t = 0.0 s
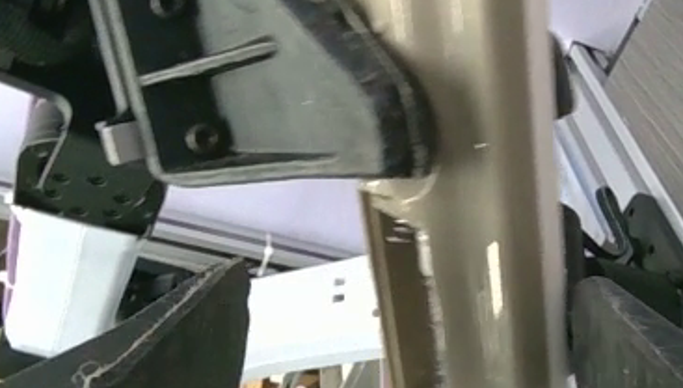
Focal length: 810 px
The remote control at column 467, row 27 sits 12 cm from the camera.
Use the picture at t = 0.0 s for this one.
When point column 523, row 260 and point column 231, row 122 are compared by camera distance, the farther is point column 231, row 122.
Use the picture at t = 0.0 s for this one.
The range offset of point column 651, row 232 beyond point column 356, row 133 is 37 cm.
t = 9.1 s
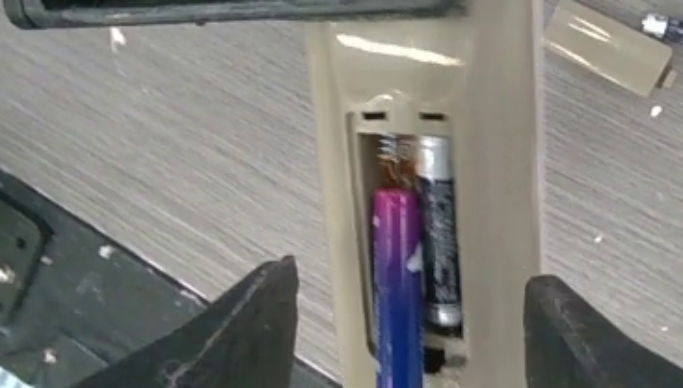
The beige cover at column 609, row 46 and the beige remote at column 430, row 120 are 21 cm apart.
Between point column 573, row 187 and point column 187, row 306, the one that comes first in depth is point column 573, row 187.
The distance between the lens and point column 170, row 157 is 43 cm.
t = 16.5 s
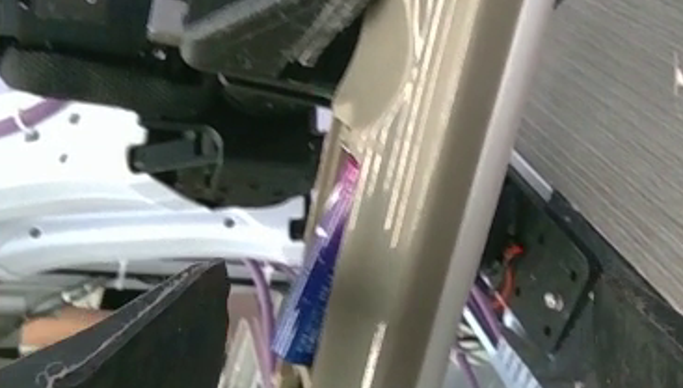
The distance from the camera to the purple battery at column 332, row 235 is 15 cm.
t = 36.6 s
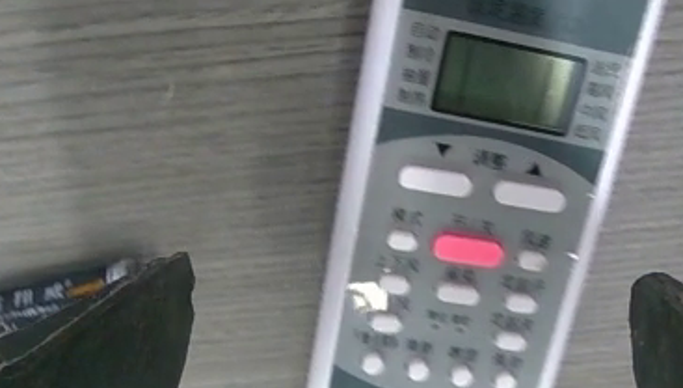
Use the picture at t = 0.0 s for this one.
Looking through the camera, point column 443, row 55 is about 12 cm away.
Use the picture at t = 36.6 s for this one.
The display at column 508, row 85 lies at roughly 15 cm from the camera.
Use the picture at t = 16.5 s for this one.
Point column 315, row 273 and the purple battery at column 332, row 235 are 1 cm apart.
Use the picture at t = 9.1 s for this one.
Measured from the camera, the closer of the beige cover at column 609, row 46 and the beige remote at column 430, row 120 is the beige remote.
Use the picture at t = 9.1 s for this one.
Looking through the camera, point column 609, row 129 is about 35 cm away.
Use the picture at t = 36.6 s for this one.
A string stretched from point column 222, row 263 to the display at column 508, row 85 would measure 8 cm.
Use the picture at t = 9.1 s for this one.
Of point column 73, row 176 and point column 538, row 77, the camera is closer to point column 538, row 77.
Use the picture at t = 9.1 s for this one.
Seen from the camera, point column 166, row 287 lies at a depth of 44 cm.
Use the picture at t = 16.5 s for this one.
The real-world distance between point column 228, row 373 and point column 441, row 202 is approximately 88 cm.
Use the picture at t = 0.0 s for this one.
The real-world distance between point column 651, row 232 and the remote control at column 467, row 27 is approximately 42 cm.
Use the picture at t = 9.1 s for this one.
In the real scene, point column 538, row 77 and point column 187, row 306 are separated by 31 cm, point to point.
